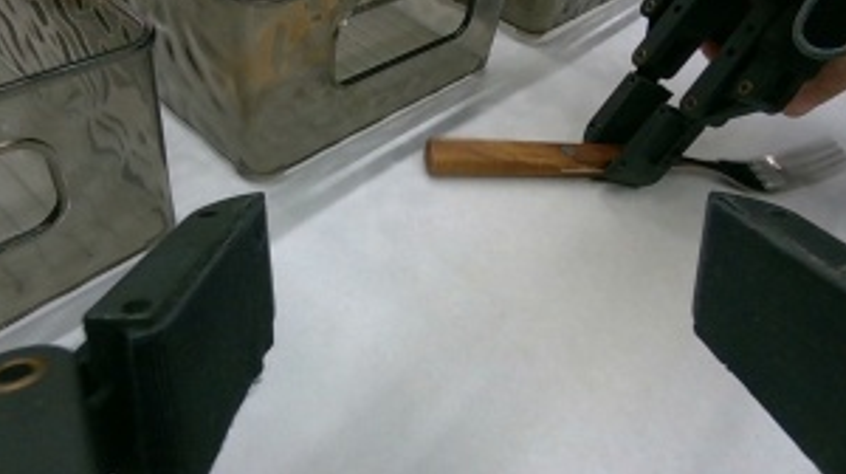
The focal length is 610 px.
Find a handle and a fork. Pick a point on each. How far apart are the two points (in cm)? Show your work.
Handle: pixel (455, 156), depth ≈ 25.6 cm
Fork: pixel (771, 173), depth ≈ 30.2 cm
Difference in the image plane ≈ 15.8 cm
Depth difference = 30.2 − 25.6 = 4.6 cm
Straight-line distance = √(difference in the image plane² + depth difference²) = √(15.8² + 4.6²) = 16.5 cm
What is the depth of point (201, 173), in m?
0.23
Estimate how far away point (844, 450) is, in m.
0.07
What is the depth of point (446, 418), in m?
0.18
